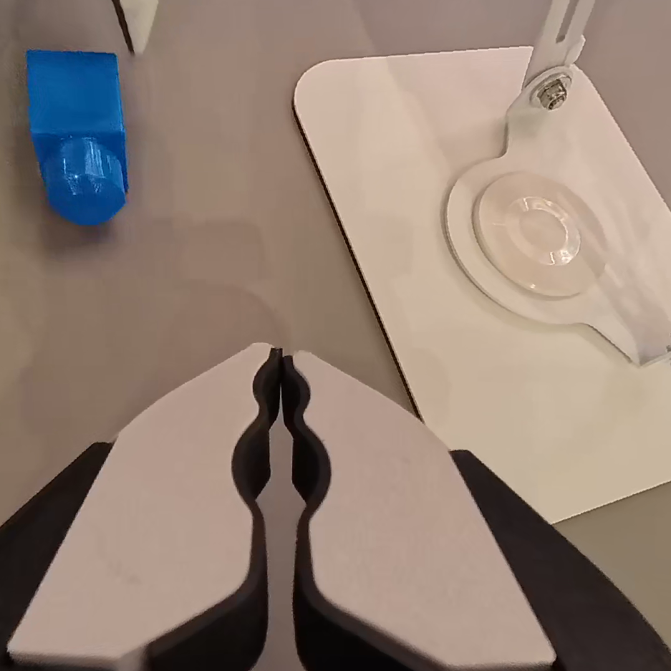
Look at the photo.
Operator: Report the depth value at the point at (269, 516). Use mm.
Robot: 189 mm.
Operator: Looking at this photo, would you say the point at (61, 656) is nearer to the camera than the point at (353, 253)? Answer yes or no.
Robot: Yes.
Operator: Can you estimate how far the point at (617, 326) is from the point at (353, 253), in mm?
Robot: 117 mm.
